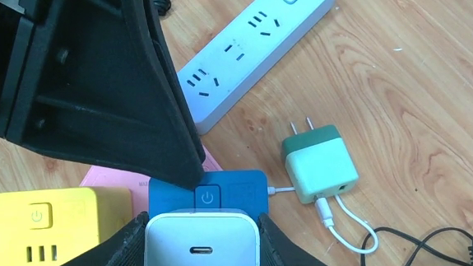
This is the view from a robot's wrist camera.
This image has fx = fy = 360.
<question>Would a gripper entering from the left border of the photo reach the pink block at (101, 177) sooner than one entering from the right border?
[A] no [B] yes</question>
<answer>[B] yes</answer>
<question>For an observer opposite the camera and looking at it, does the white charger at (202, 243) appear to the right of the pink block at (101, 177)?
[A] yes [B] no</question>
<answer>[B] no</answer>
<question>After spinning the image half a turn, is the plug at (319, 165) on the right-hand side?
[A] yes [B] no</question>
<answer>[B] no</answer>
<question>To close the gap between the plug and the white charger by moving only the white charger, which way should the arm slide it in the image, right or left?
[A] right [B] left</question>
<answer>[A] right</answer>
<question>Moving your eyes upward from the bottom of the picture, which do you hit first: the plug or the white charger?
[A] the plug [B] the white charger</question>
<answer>[B] the white charger</answer>
